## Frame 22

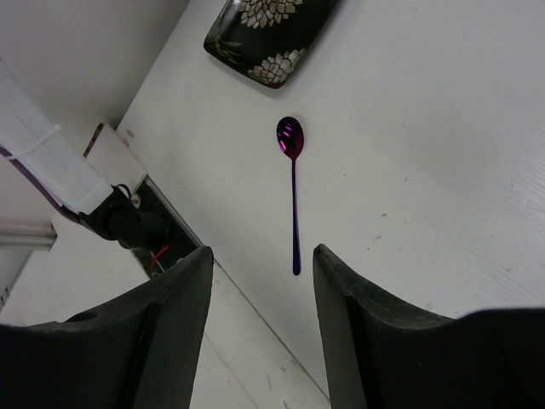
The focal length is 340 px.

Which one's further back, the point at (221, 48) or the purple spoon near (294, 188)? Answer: point at (221, 48)
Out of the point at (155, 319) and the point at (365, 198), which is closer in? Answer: point at (155, 319)
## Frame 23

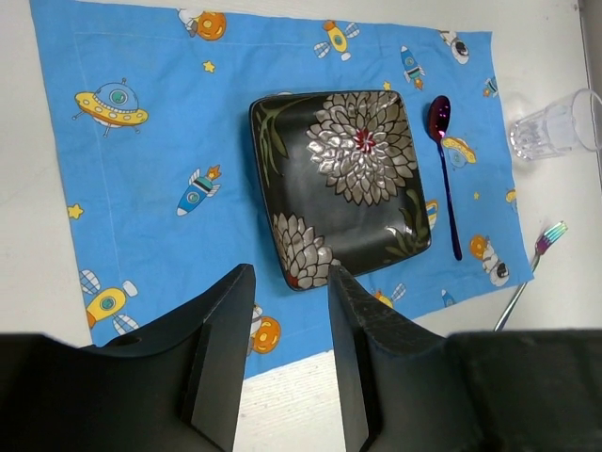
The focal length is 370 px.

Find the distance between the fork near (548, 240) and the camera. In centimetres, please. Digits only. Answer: 55.6
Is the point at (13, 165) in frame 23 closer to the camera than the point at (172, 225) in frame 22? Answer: yes
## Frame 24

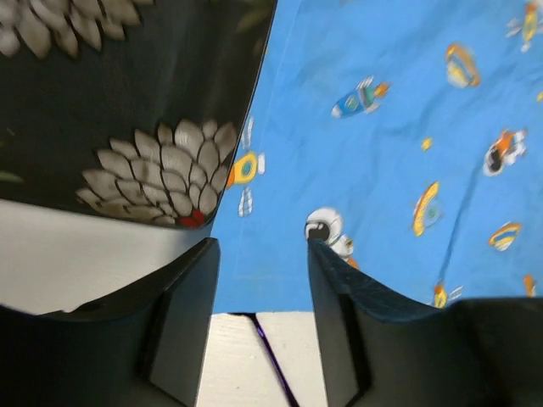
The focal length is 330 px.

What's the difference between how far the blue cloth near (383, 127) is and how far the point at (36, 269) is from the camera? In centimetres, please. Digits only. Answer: 9.1
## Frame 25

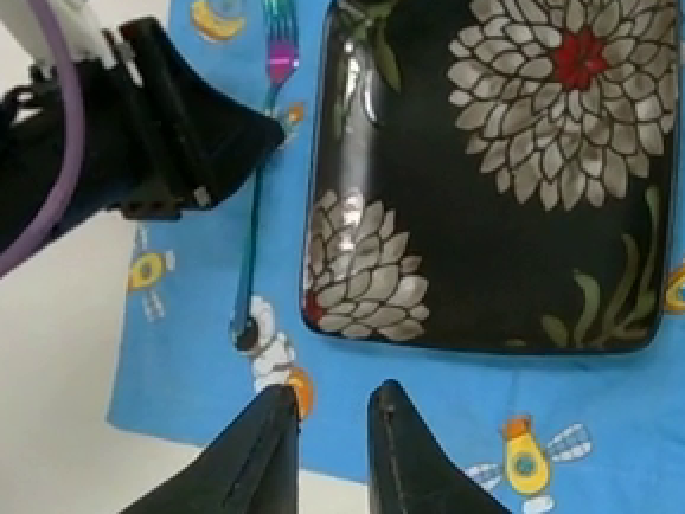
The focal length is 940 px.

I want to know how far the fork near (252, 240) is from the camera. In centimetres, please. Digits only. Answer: 55.4
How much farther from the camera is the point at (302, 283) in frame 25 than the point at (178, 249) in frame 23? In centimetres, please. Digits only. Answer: 16.1
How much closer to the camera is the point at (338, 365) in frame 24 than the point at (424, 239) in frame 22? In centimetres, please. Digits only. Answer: 28.0
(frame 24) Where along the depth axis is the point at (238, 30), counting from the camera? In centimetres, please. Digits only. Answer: 20.8
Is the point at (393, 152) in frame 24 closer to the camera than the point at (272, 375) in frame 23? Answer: yes
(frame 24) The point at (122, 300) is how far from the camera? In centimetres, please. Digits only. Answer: 7.8
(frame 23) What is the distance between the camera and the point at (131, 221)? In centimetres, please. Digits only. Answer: 31.9
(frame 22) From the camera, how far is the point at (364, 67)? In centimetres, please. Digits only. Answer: 42.2
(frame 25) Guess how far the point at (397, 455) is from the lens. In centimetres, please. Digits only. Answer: 10.8
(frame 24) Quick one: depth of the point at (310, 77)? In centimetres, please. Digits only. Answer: 25.1
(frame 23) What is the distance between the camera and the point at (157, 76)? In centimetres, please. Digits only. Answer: 33.4
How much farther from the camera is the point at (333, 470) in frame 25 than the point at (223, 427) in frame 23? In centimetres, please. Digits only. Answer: 40.2
